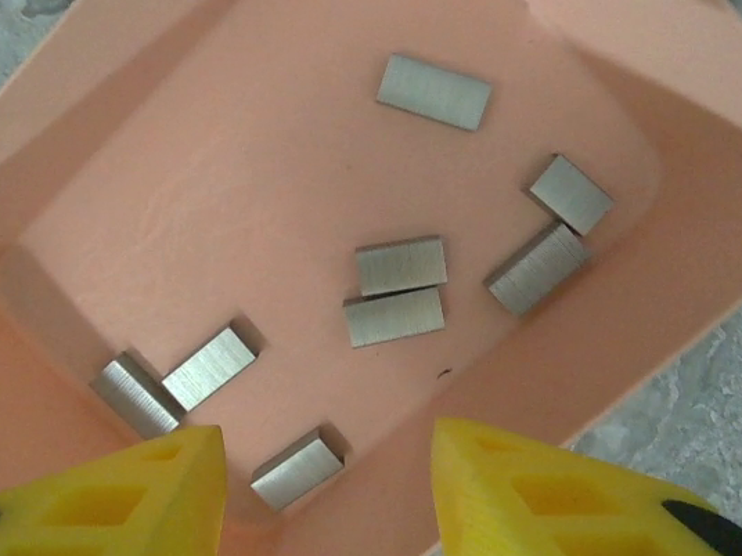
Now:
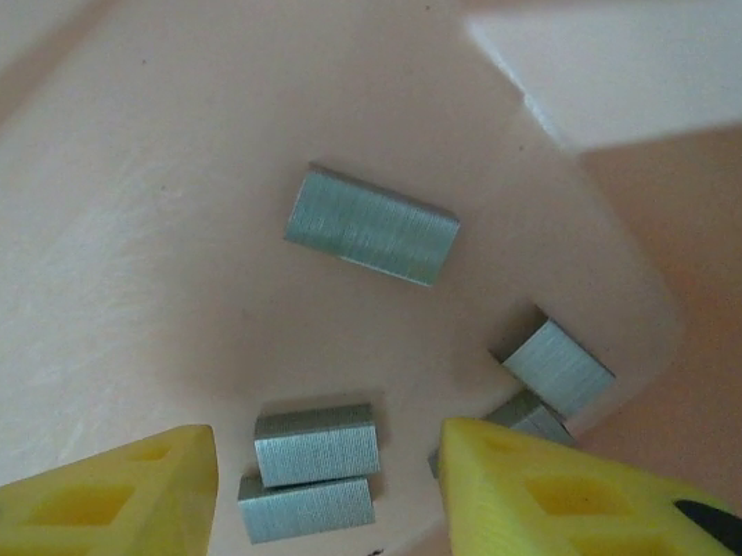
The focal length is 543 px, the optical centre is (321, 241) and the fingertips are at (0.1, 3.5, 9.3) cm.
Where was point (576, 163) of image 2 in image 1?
[568, 50]
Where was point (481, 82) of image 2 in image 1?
out of view
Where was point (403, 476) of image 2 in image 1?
[464, 303]
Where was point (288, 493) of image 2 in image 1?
[380, 300]
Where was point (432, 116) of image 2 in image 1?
[469, 21]
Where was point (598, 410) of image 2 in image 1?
[607, 234]
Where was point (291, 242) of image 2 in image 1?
[381, 103]
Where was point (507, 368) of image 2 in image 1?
[533, 193]
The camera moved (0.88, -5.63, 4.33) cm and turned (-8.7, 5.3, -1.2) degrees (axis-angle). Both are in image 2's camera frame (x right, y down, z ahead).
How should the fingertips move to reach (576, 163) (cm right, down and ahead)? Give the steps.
In image 1: (568, 50)
Lens distortion: small
Corrected for the turn = (568, 50) rotated by (8.7, -5.3, 1.2) degrees = (528, -34)
Disparity in y = -34 - 163 = -197 px
Pixels from centre = -34 - 241 = -275 px
Depth = (focal length * move down - pixels from centre * move ahead) / disparity = (543 * (-5.63) - (-275) * 4.33) / (-197) = (-3057.09 - (-1190.75)) / (-197) = -1866.34 / (-197) = 9.5 cm
Right of the camera = (x - centre x) * depth / focal length = (576 - 321) * 9.5 / 543 = 4.5 cm
Down from the camera = (y - centre y) * depth / focal length = (163 - 241) * 9.5 / 543 = -1.4 cm
From the fingertips = (right, down, depth) - fingertips = (4.5, -1.4, 9.5) - (0.1, 3.5, 9.3) = (4.4, -4.9, 0.2) cm
Would the fingertips close on that exact spot? no
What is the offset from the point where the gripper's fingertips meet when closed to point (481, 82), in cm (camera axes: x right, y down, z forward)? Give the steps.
In image 1: out of view, so can't triangulate
Estimated depth: about 8.7 cm
Right of the camera = (x - centre x) * depth / focal length = (481 - 321) * 8.7 / 543 = 2.6 cm
Down from the camera = (y - centre y) * depth / focal length = (82 - 241) * 8.7 / 543 = -2.5 cm
From the fingertips = (right, down, depth) - fingertips = (2.6, -2.5, 8.7) - (0.1, 3.5, 9.3) = (2.5, -6.0, -0.6) cm
Would the fingertips close on that exact spot? no
